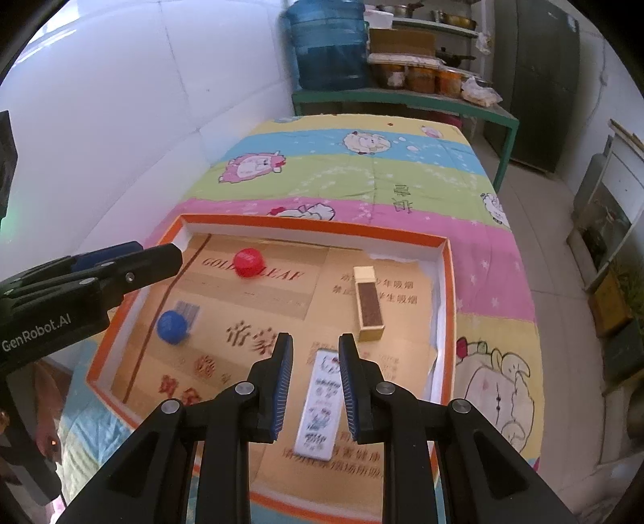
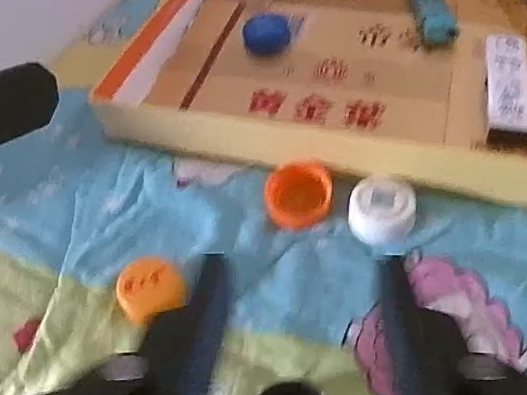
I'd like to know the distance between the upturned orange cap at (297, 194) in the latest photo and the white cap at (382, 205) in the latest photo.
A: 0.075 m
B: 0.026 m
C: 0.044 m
C

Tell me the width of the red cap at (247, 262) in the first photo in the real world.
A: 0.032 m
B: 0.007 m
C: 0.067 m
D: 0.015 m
A

